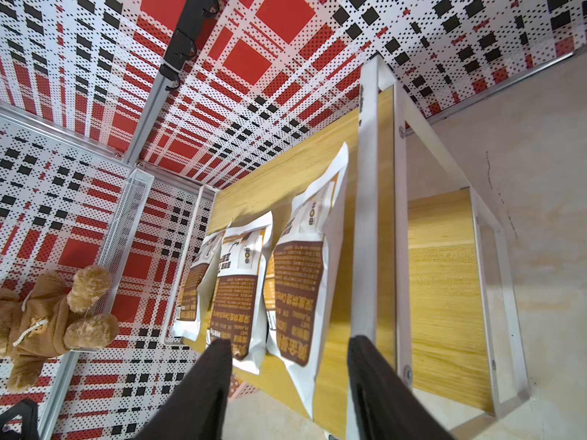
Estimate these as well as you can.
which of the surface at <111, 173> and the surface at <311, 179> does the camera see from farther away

the surface at <111, 173>

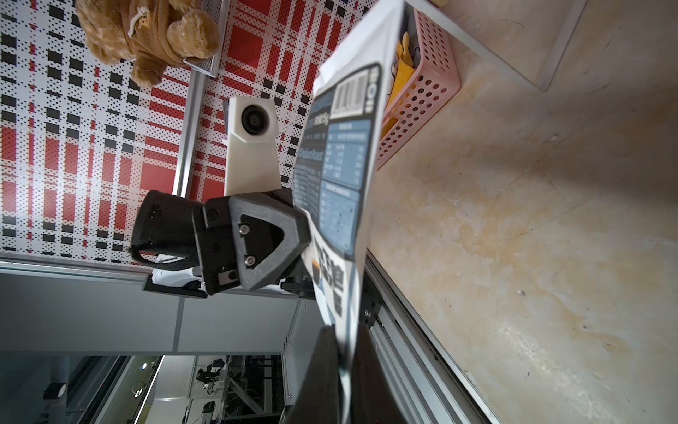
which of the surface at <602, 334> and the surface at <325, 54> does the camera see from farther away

the surface at <325, 54>

